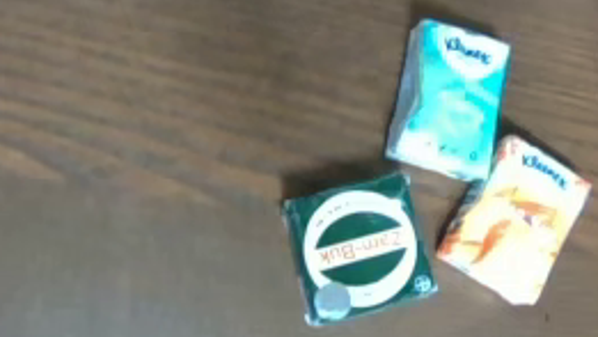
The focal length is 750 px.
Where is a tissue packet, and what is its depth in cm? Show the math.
Pixel: (447, 108)
Edges: (434, 171), (465, 30)
Apparent size = √((465 − 434)² + (171 − 30)²) = 144 px
Physical size ≈ 7.6 cm
Depth = focal length × physical size / apparent size = 750 × 7.6 / 144 = 39.6 cm
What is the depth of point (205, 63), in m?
0.387
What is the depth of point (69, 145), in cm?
36.5
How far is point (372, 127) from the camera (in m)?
0.400
